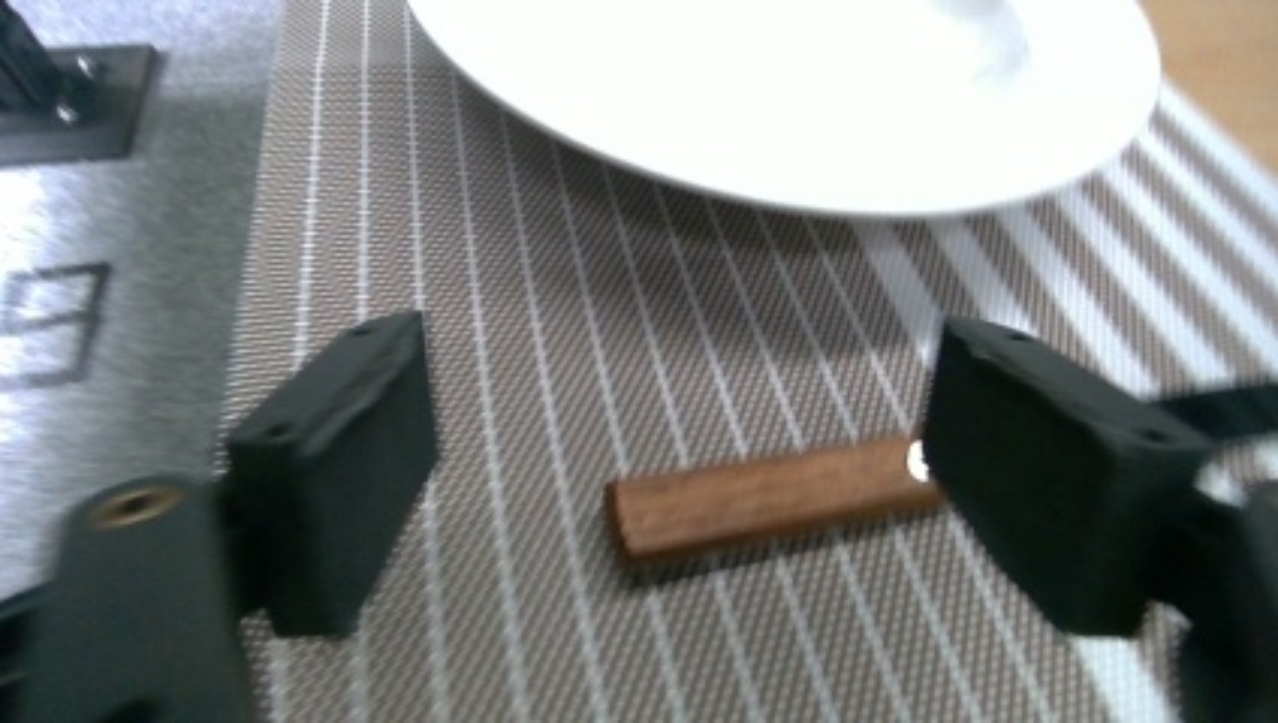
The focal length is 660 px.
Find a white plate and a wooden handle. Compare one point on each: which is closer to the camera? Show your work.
White plate: at (827, 106), depth ≈ 19.7 cm
Wooden handle: at (688, 513), depth ≈ 11.9 cm
Depths: 11.9 < 19.7
Closer: wooden handle
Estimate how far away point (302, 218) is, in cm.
16.2
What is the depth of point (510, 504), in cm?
12.7
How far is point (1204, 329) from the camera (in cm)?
16.9
